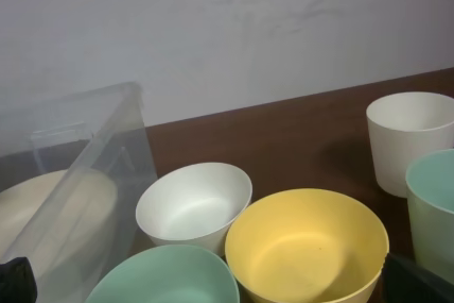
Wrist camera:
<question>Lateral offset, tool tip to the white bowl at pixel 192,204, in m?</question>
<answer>0.010 m left</answer>
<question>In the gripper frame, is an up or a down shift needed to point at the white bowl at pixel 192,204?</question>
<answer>down</answer>
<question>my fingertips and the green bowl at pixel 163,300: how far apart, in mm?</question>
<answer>225 mm</answer>
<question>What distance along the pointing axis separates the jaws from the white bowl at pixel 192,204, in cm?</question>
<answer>26.8 cm</answer>
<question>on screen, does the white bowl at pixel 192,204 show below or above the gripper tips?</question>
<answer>above</answer>
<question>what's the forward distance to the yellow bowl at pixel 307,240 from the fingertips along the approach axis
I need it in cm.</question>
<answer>18.2 cm</answer>
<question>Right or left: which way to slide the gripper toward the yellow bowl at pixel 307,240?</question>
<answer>right</answer>
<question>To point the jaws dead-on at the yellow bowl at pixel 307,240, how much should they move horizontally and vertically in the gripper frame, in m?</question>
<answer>0.098 m right; 0.136 m down</answer>
